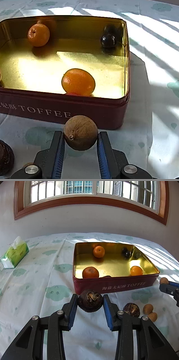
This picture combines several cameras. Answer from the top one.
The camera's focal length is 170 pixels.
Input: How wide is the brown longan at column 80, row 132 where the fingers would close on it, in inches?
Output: around 0.9in
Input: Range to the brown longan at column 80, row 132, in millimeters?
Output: around 111mm
